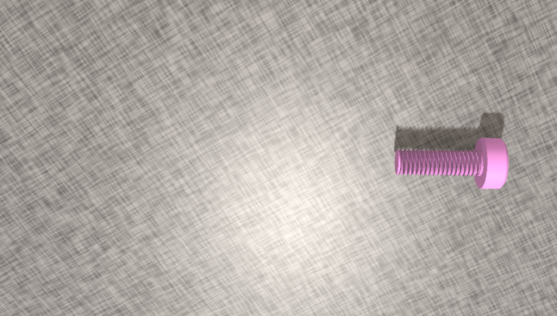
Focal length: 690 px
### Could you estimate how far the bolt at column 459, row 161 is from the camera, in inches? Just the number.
16.0

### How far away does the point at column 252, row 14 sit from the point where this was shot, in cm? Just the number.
39.4

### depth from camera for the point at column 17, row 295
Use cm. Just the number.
47.8

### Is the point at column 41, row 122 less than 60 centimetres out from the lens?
Yes.

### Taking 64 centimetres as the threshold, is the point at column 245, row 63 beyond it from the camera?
No.

